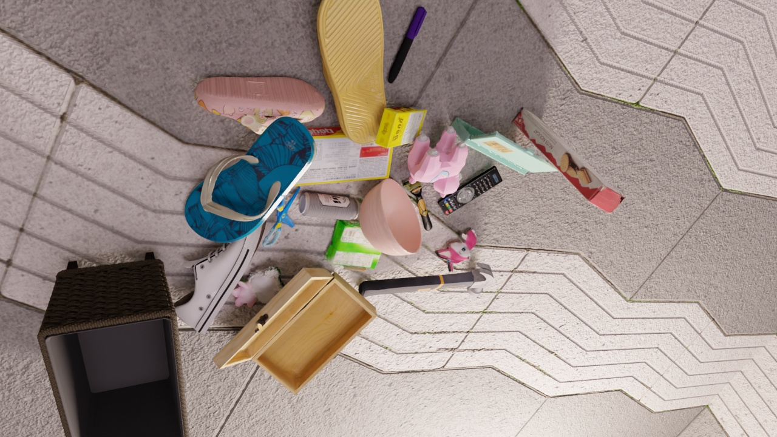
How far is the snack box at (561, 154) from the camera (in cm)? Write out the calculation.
Edges: (516, 115), (616, 208)
Real size ≈ 25.3 cm
Apparent size = sqrt((616 - 516)^2 + (208 - 115)^2) = 137 px
Focal length ≈ 560 px
Distance = focal length * real size / apparent size = 560 * 25.3 / 137 = 103.4 cm
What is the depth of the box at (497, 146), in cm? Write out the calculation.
Edges: (455, 119), (555, 171)
Real size ≈ 21.6 cm
Apparent size = sqrt((555 - 455)^2 + (171 - 119)^2) = 113 px
Distance = focal length * real size / apparent size = 560 * 21.6 / 113 = 107.0 cm
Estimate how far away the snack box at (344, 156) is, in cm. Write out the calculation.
Edges: (298, 180), (389, 174)
Real size ≈ 16.1 cm
Apparent size = sqrt((389 - 298)^2 + (180 - 174)^2) = 91 px
Distance = focal length * real size / apparent size = 560 * 16.1 / 91 = 99.1 cm
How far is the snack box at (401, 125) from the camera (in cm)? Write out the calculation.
Edges: (375, 143), (426, 110)
Real size ≈ 10.5 cm
Apparent size = sqrt((426 - 375)^2 + (143 - 110)^2) = 61 px
Distance = focal length * real size / apparent size = 560 * 10.5 / 61 = 96.4 cm
